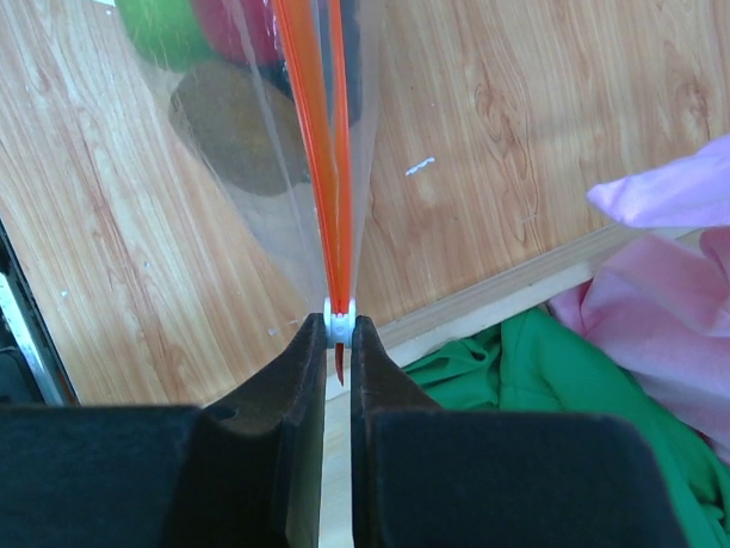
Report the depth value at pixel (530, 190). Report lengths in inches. 15.0
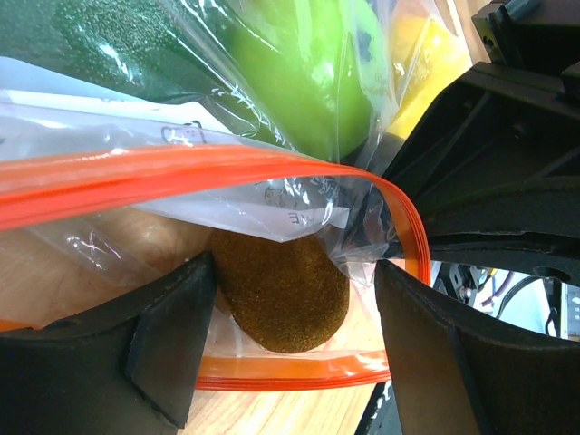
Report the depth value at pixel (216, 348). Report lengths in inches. 5.9
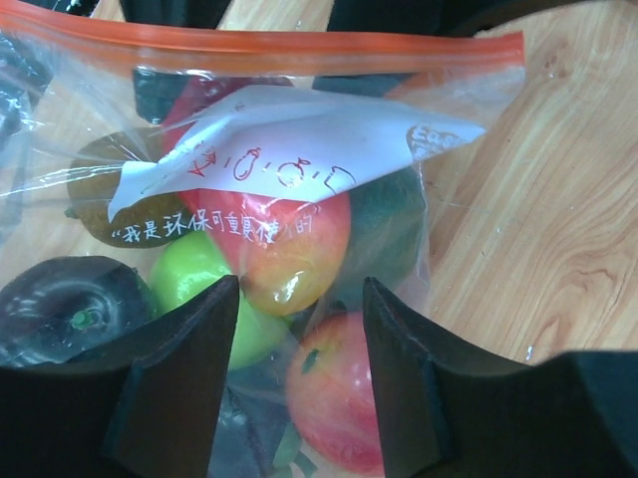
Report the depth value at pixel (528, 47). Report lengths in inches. 9.7
